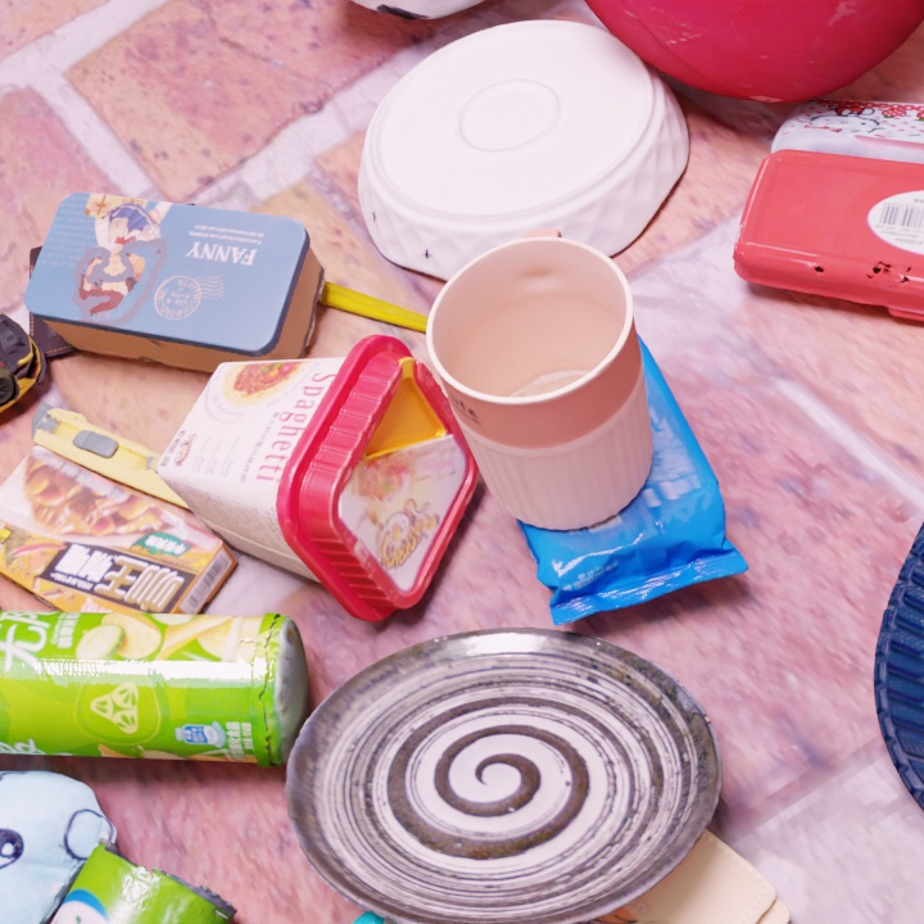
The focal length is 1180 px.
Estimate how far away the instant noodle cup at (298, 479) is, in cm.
59.2
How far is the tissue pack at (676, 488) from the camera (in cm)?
57.0
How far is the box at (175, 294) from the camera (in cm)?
70.3
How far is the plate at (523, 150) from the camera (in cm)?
72.0
